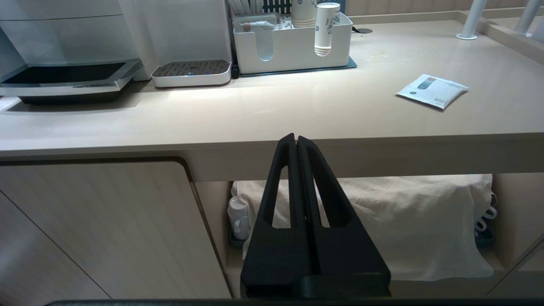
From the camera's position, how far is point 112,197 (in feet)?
1.906

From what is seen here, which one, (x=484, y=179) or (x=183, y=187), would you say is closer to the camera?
(x=183, y=187)

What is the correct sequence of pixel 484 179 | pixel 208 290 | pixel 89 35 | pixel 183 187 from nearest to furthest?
pixel 183 187
pixel 89 35
pixel 484 179
pixel 208 290

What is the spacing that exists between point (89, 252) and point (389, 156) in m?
0.783

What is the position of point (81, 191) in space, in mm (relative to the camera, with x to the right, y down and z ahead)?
(-394, 69, 575)

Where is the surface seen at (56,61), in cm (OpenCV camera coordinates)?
(-51.6, -23.0, 66.4)

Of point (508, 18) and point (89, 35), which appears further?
point (508, 18)

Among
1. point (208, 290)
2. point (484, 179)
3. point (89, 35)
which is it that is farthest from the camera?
point (208, 290)

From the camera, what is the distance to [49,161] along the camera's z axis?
1.749 ft

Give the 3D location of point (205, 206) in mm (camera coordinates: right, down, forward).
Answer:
(-152, 110, 639)

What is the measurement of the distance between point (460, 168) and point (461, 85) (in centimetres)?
19.3

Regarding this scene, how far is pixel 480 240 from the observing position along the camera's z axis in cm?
82.0

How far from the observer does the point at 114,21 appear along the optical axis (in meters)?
0.602

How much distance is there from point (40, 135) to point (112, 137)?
0.500 ft

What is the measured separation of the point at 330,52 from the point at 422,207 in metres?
0.481

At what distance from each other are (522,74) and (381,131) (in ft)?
1.387

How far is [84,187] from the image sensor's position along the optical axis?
0.566 metres

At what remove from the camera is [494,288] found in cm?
84.8

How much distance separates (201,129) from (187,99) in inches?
5.39

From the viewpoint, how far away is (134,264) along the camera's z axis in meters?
0.778

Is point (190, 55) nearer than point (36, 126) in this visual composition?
No

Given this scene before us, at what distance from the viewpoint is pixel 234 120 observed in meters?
0.542

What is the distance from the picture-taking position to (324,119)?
1.728 feet
